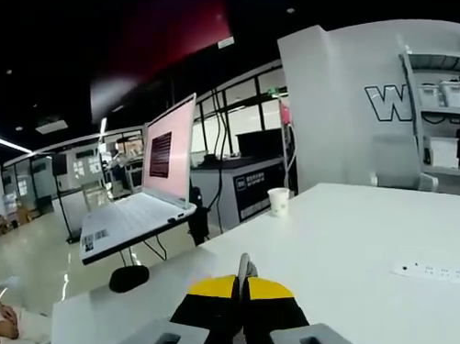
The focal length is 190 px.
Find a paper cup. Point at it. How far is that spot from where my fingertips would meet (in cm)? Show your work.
Where the fingertips would meet: pixel (252, 265), depth ≈ 12.8 cm
Paper cup: pixel (277, 194), depth ≈ 60.6 cm
Forward = object depth − fingertip depth = 60.6 − 12.8 = 47.8 cm
Right of the fingertips ≈ 11.9 cm
Down from the fingertips ≈ -3.0 cm
Straight-line distance = √(forward² + right² + down²) = √(47.8² + 11.9² + (-3.0)²) = 49.4 cm
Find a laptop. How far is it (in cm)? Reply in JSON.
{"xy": [129, 220], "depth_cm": 37.5}
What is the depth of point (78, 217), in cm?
253.6
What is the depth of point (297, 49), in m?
2.070
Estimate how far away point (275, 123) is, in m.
3.366
